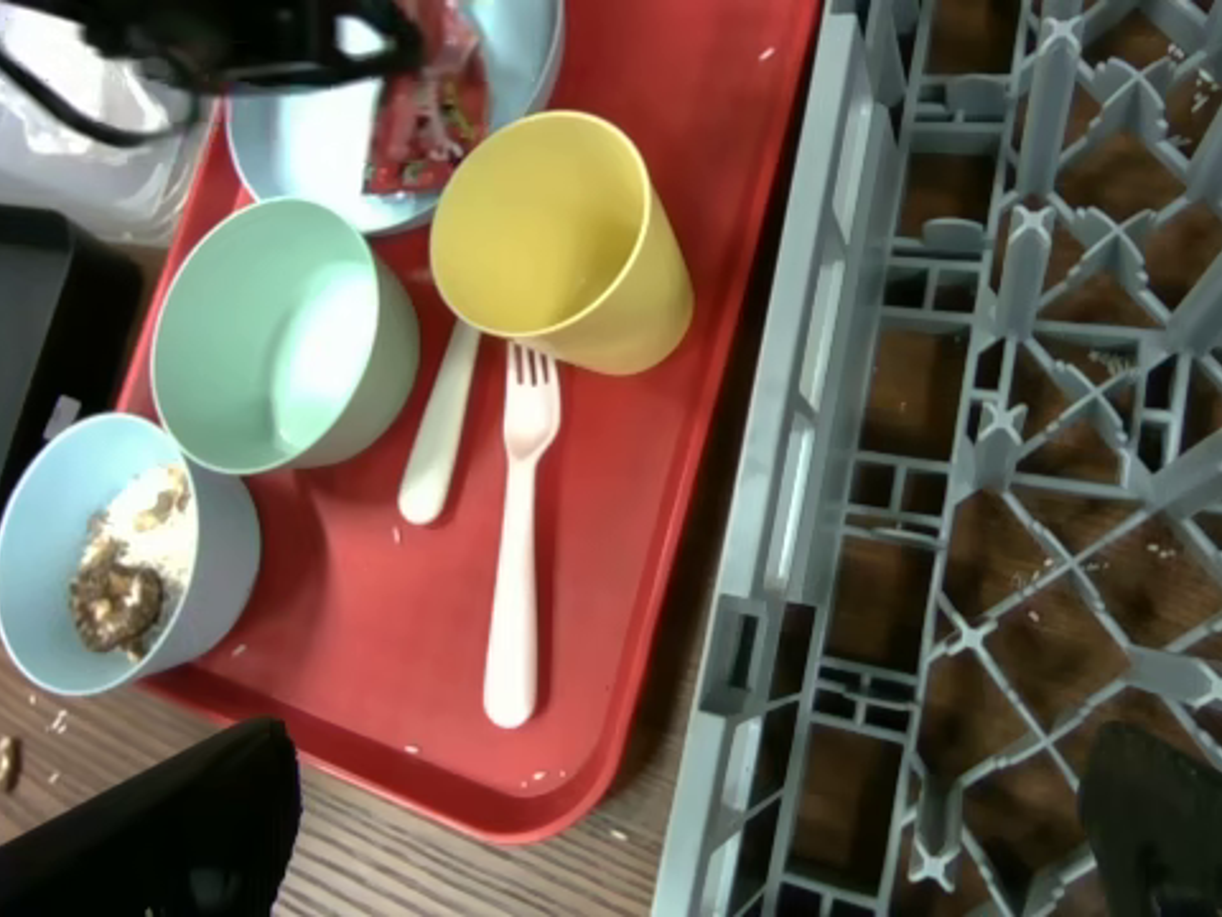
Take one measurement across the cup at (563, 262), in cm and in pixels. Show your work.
Actual size ~ 7.3 cm
Edge pixels: (533, 347), (614, 124)
Size in the image = sqrt((614 - 533)**2 + (347 - 124)**2) = 237 px
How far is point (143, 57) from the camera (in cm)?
27.9
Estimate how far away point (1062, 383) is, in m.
0.270
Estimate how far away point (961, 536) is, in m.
0.280
